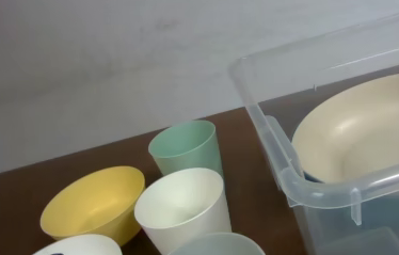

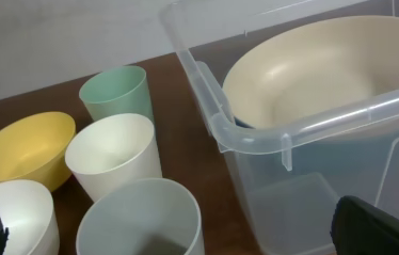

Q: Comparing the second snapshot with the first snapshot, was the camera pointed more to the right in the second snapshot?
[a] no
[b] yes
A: [b]
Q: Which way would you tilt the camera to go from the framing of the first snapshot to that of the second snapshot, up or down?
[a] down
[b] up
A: [a]
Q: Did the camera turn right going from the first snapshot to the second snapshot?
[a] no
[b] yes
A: [b]
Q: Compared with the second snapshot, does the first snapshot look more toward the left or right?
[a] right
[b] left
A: [b]
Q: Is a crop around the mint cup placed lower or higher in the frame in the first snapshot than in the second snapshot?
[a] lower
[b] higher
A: [a]
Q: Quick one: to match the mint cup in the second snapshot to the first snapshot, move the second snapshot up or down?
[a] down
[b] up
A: [a]
